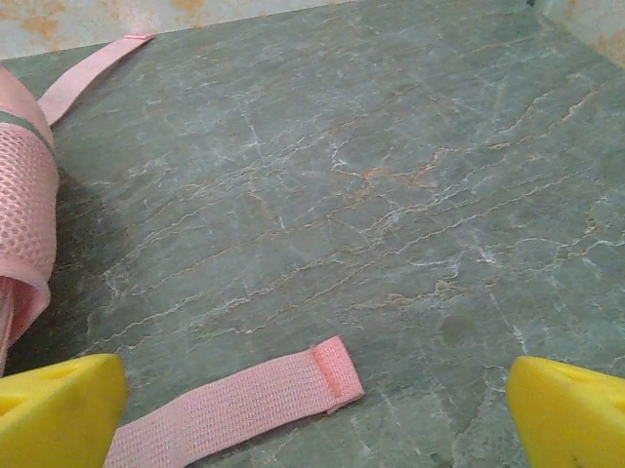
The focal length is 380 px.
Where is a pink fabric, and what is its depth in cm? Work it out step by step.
Location: (287, 389)
Edge pixels: (216, 381), (238, 441)
Span in pixels = √((238 − 216)² + (441 − 381)²) = 64 px
Physical span ≈ 2.4 cm
Distance from the camera = focal length × physical span / span in pixels = 380 × 2.4 / 64 = 14.2 cm
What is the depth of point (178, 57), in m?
0.346
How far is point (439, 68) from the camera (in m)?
0.297
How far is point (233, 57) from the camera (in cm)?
33.6
